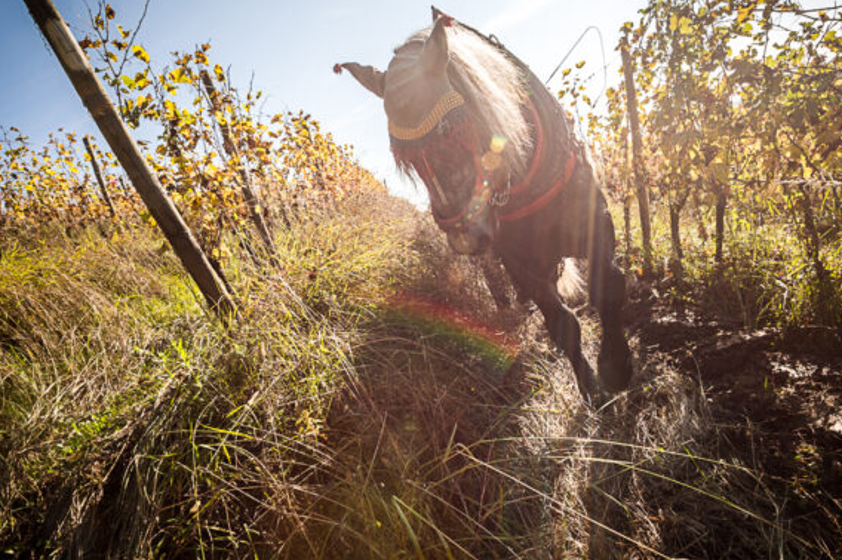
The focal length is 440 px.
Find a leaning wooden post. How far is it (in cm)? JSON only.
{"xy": [119, 140], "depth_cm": 168.5}
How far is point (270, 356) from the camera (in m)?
1.69
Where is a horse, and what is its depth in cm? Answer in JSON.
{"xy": [506, 180], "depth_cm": 164.3}
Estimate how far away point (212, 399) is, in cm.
151.9
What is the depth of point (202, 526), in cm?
126.5
